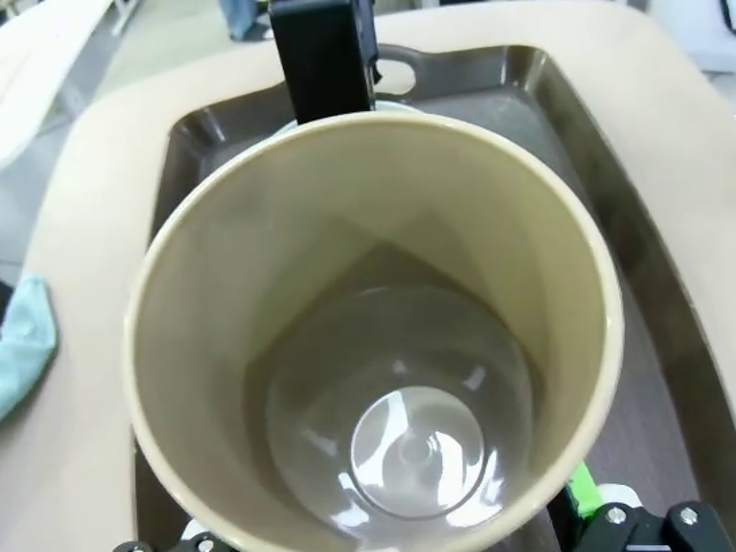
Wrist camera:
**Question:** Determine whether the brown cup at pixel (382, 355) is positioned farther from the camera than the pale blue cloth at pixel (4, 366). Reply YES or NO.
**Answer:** NO

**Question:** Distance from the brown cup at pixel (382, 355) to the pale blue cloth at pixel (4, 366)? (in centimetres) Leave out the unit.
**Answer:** 27.3

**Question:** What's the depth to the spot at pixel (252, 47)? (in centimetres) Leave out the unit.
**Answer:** 42.5

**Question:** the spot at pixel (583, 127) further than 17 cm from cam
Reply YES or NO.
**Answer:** YES

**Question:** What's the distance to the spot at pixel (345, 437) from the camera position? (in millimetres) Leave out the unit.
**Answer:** 146

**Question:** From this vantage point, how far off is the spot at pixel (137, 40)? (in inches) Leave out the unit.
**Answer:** 86.8

